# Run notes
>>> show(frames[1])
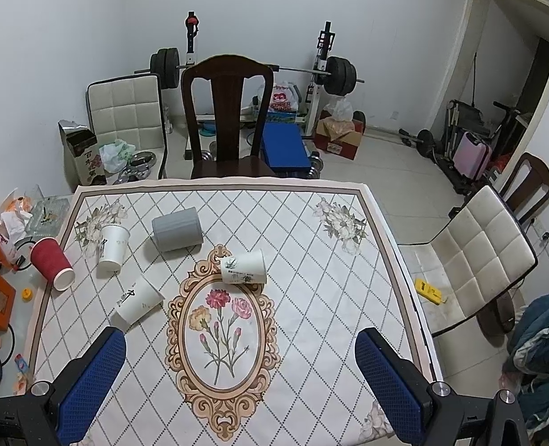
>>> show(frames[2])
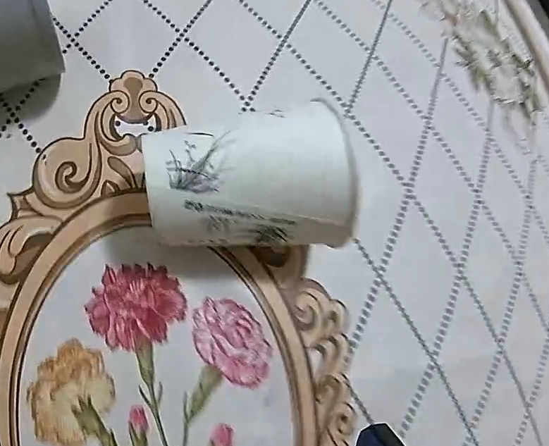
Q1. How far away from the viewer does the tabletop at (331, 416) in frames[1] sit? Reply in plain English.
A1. Close to 41.3 centimetres.

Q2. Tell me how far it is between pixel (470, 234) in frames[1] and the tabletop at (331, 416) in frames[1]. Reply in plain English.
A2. About 96.7 centimetres apart.

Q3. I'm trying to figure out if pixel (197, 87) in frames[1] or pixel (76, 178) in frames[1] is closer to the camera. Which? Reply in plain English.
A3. pixel (76, 178) in frames[1]

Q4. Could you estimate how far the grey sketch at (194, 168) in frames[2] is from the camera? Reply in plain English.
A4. Looks like 17.7 centimetres.

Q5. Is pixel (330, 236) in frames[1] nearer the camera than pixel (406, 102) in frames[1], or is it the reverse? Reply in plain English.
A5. Going with pixel (330, 236) in frames[1].

